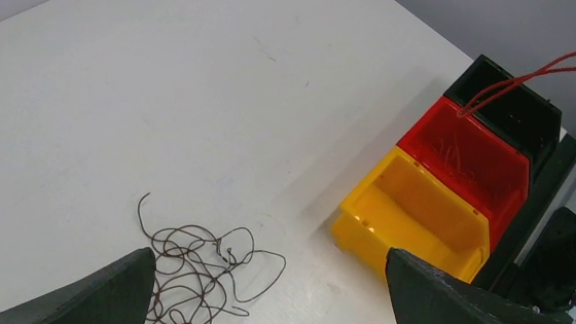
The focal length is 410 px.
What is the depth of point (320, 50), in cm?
64.3
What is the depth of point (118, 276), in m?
0.12
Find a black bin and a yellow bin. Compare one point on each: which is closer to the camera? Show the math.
Black bin: pixel (522, 116), depth ~ 60.0 cm
Yellow bin: pixel (402, 209), depth ~ 54.3 cm
Comparison: 54.3 < 60.0
Closer: yellow bin
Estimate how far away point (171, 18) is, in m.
0.62
